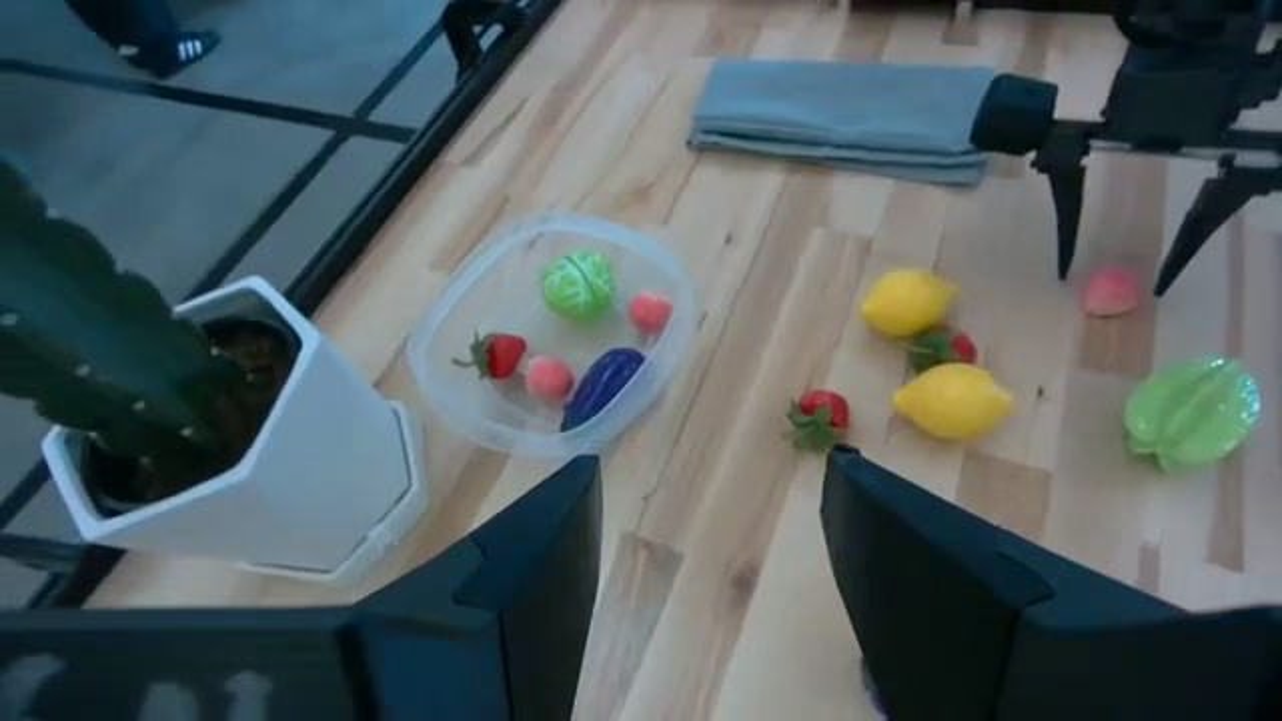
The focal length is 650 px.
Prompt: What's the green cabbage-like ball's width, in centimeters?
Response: 4.7 centimetres

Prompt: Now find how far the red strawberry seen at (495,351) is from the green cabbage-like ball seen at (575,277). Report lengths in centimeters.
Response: 7.3 centimetres

